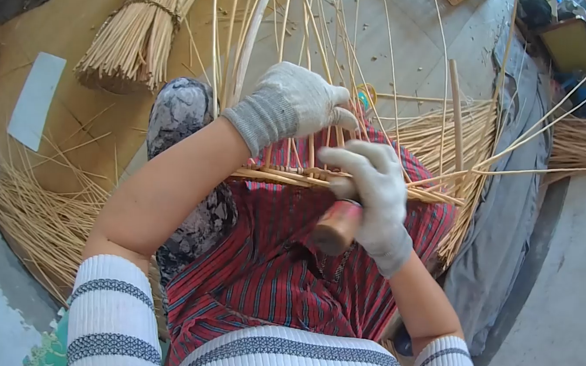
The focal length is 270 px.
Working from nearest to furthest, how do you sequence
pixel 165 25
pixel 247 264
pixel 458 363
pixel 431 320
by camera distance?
pixel 458 363 → pixel 431 320 → pixel 247 264 → pixel 165 25

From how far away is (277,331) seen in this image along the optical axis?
25.4cm

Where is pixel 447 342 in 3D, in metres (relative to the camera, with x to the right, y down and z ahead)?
(0.221, 0.231, 0.293)

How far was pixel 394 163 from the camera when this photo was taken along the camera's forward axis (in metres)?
0.279

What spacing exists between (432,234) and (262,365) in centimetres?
42.3

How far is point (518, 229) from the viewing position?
3.103ft

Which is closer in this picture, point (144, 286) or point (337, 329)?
point (144, 286)

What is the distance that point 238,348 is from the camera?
21.9 cm

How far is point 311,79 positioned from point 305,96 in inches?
1.12

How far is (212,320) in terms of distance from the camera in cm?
32.3

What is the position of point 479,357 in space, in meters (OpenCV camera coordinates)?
(0.953, 0.900, 0.918)

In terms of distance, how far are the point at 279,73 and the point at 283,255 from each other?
0.316 m

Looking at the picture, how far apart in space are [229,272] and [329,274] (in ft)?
0.647

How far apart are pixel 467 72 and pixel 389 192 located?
3.684ft

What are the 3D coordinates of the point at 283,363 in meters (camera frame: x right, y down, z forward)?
(-0.013, 0.166, 0.209)

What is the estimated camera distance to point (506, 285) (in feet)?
3.226

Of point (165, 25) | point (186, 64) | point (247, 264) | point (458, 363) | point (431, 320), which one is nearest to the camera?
point (458, 363)

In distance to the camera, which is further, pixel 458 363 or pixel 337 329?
pixel 337 329

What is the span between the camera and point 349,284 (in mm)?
468

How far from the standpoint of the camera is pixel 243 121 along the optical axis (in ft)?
0.871

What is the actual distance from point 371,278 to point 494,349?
1.169 meters

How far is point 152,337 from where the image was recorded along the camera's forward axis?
0.611ft

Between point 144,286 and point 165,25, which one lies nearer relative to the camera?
point 144,286
